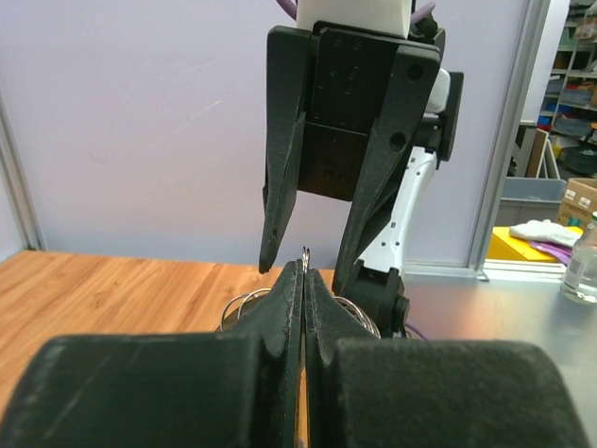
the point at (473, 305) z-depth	67.7 centimeters
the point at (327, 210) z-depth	80.0 centimeters
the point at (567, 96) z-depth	496.0 centimeters
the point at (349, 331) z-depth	8.1 centimeters
